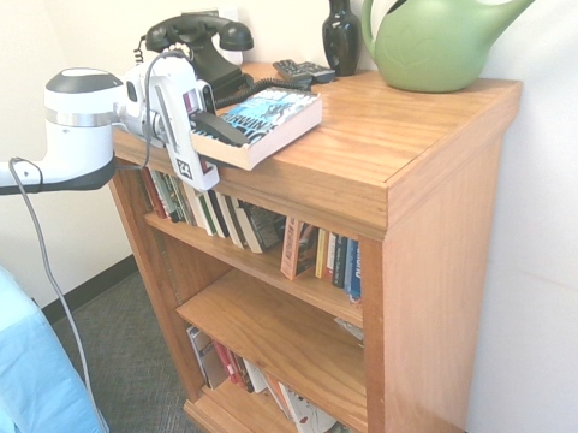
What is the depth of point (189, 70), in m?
0.624
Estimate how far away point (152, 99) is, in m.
0.670
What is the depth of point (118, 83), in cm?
71.1
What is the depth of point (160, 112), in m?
0.685
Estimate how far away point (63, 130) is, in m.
0.683
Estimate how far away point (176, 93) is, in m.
0.627
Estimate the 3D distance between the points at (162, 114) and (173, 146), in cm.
5.4
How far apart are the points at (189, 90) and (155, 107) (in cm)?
6.4
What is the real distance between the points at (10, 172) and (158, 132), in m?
0.204
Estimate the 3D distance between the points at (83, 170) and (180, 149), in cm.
14.9
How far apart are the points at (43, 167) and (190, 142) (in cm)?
21.3
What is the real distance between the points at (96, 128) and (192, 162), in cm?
14.8
